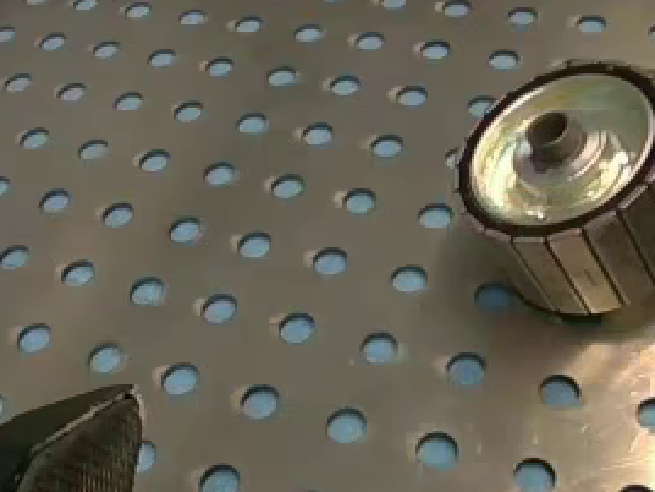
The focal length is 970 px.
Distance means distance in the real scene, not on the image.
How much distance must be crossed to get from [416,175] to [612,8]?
0.063 metres

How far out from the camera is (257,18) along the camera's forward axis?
23.7cm

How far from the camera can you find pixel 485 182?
6.64 inches

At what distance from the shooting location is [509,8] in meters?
0.222

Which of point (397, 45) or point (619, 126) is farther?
point (397, 45)

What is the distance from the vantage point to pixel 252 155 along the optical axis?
207mm

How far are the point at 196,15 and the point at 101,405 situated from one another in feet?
0.542

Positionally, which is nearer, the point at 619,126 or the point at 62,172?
the point at 619,126

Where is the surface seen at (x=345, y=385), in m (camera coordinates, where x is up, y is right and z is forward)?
(-0.024, 0.003, 0.165)

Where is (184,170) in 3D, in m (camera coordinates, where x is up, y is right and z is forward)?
(0.016, -0.030, 0.208)

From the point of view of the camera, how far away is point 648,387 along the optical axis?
0.502 ft

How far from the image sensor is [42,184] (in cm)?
21.3

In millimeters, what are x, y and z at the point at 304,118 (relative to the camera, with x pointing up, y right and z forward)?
(28, -5, 211)

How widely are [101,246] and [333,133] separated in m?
0.054

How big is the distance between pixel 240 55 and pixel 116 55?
32mm

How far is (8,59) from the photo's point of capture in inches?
9.61

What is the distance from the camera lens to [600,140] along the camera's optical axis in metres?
0.160

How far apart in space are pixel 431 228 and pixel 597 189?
3.8 cm

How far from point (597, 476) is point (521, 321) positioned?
0.032 meters

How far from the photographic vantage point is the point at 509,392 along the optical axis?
158 millimetres
